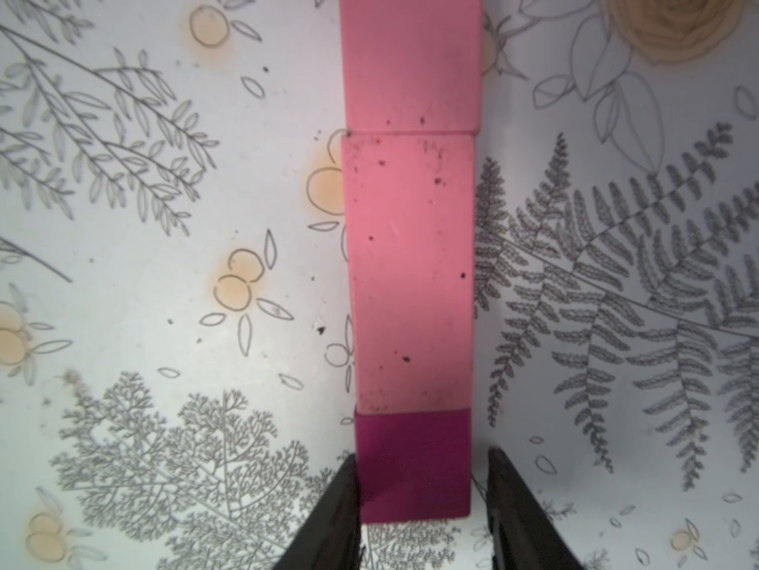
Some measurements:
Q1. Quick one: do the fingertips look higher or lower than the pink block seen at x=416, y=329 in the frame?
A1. Lower

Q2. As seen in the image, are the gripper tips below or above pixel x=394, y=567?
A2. Above

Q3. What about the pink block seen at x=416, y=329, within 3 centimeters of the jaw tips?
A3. No

